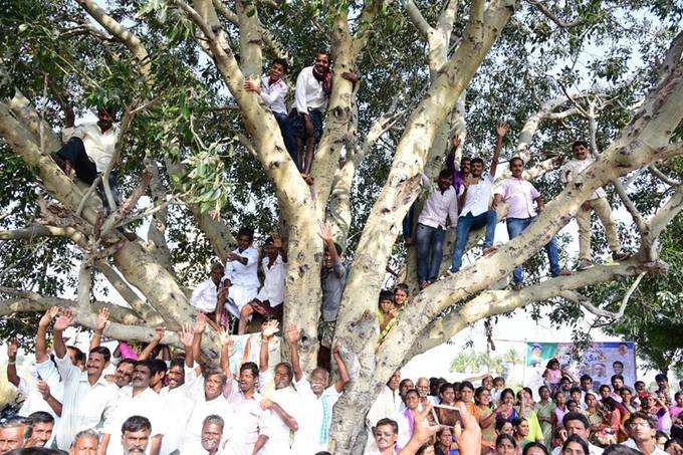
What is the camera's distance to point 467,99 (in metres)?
10.5

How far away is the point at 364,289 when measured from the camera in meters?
5.83

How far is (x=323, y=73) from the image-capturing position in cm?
691

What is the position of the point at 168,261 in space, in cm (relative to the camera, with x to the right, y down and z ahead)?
(-218, 43, 820)

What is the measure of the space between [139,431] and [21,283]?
214 inches

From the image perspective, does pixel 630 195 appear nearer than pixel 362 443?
No

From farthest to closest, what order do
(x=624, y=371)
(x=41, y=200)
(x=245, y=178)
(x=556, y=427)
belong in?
(x=624, y=371) > (x=245, y=178) > (x=556, y=427) > (x=41, y=200)

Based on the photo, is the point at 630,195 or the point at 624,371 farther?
the point at 624,371

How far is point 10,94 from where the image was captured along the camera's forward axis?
5.98 m

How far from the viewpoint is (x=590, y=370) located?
41.5 ft

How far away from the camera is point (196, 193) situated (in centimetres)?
507

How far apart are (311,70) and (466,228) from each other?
2434mm

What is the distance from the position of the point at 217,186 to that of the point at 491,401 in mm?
4389

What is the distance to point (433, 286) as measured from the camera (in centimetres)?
610

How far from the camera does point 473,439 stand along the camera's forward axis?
4672 millimetres

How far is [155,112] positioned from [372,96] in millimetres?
4812

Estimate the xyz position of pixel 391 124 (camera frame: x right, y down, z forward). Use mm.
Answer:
(643, -1338, 8406)

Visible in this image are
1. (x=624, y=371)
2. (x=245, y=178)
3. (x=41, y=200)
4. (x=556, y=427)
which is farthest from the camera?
(x=624, y=371)

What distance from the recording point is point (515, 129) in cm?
1001

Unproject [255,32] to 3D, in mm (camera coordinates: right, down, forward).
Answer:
(-836, -1898, 6332)

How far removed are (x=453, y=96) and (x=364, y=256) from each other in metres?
1.85

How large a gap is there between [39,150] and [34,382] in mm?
2073

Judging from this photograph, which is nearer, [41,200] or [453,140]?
[41,200]
